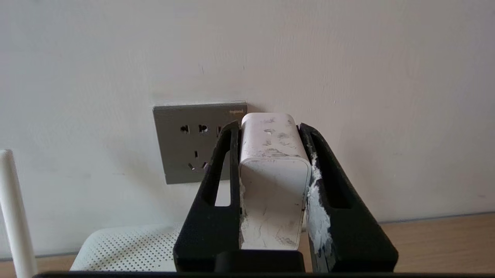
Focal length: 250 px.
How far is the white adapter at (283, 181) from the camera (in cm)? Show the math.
Actual span ≈ 2.6 cm
Opposite edges: (240, 180), (308, 182)
Span in pixels = sqrt((308 - 240)^2 + (182 - 180)^2) = 68 px
Depth = focal length * actual span / span in pixels = 250 * 2.6 / 68 = 9.6 cm
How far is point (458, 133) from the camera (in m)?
0.291
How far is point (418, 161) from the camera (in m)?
0.302
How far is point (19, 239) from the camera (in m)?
0.214
